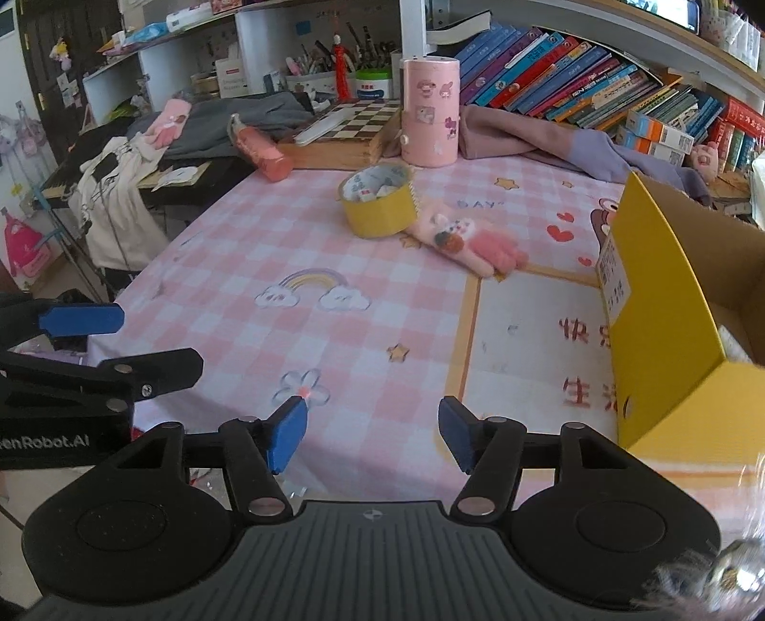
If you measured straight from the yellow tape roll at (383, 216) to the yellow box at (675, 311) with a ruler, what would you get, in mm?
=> 269 mm
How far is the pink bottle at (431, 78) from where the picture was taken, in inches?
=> 15.2 in
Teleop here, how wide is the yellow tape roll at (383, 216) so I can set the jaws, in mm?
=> 71 mm
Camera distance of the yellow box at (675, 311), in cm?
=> 15.9 cm
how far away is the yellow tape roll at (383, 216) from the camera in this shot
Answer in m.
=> 0.341 m
